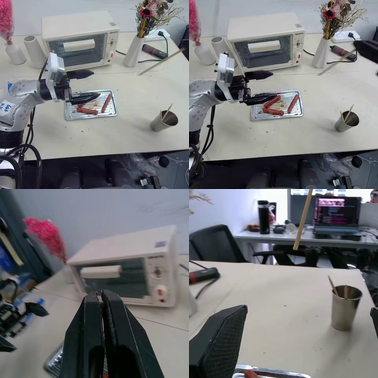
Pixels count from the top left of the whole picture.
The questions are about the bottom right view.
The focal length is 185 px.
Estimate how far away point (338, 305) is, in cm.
36.9
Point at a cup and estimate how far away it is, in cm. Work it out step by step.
Position in the image: (346, 308)
Opposite edges: (346, 330), (347, 285)
Span in the image = √((347 - 346)² + (330 - 285)²) = 45 px
Actual span ≈ 9.6 cm
Distance from the camera = focal length · actual span / span in the image = 185 · 9.6 / 45 = 39.5 cm
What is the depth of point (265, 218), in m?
1.497
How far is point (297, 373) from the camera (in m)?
0.284
